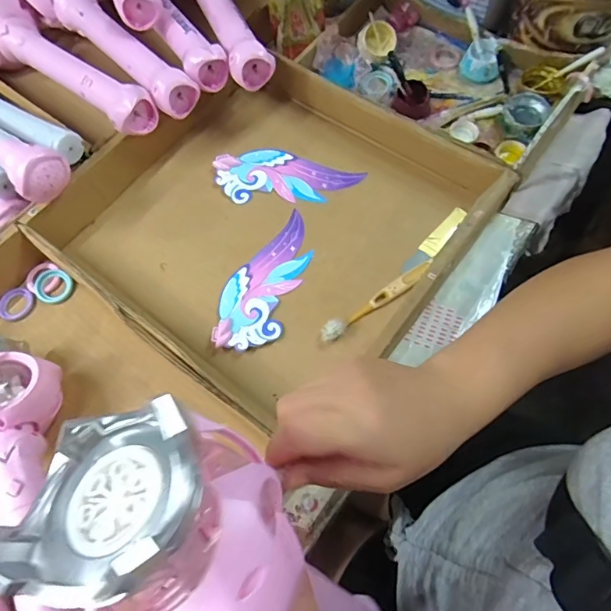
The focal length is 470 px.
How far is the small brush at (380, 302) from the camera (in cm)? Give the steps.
Edges: (320, 338), (430, 264)
Real size across the view ≈ 13.2 cm
Apparent size = √((430 - 320)² + (338 - 264)²) = 133 px
Depth = focal length × real size / apparent size = 470 × 13.2 / 133 = 46.6 cm
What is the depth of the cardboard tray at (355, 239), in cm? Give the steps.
Edges: (437, 134), (213, 393)
Real size across the view ≈ 36.7 cm
Apparent size = √((437 - 213)² + (393 - 134)²) = 342 px
Depth = focal length × real size / apparent size = 470 × 36.7 / 342 = 50.4 cm
